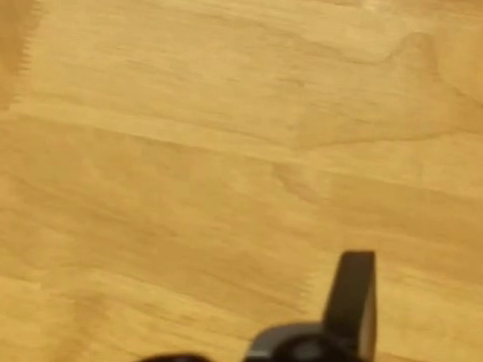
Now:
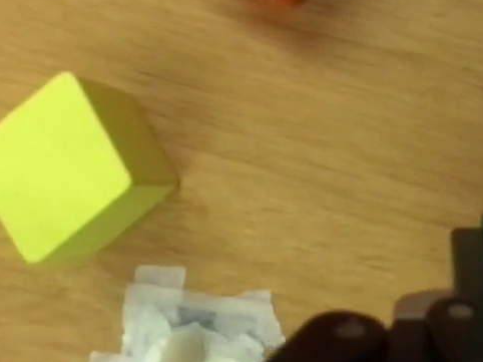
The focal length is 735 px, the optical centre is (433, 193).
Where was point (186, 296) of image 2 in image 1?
out of view
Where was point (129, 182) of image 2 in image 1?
out of view
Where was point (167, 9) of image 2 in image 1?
out of view
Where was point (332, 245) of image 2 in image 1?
out of view
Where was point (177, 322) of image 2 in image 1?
out of view
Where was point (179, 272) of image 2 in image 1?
out of view
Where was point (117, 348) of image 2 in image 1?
out of view
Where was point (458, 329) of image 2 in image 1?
on the gripper
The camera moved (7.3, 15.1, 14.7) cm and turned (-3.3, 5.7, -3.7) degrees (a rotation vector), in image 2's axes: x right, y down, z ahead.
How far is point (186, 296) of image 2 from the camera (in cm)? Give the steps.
In image 1: out of view, so can't triangulate
Depth by eye ≈ 19.0 cm
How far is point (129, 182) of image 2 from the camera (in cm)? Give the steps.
In image 1: out of view, so can't triangulate
Depth by eye ≈ 15.5 cm
